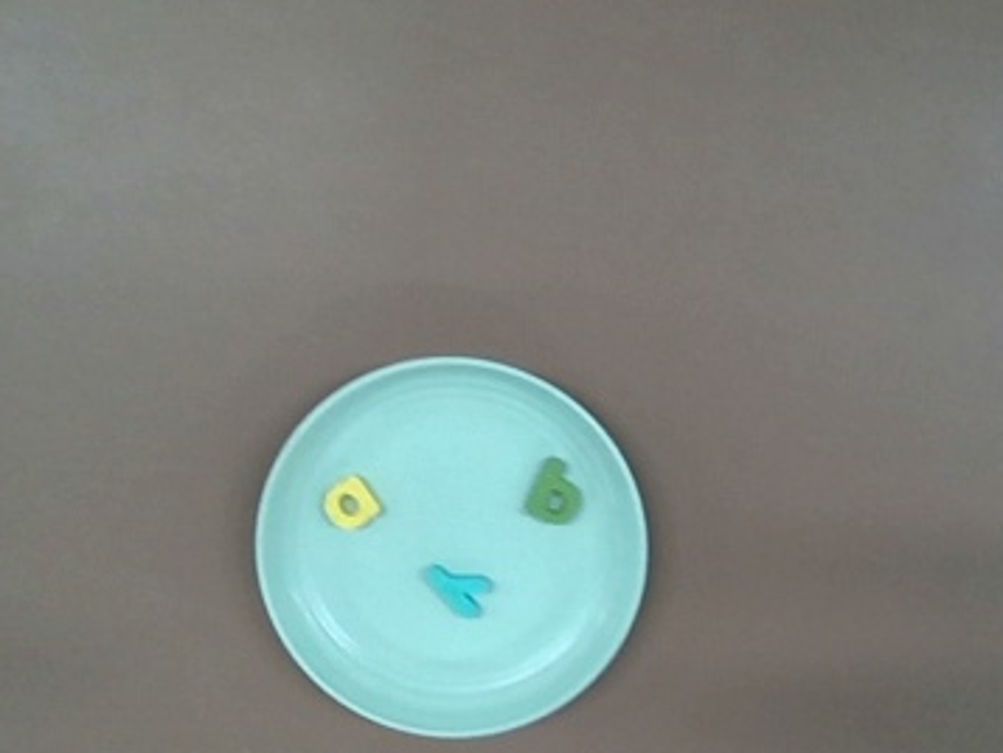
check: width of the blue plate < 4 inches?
no
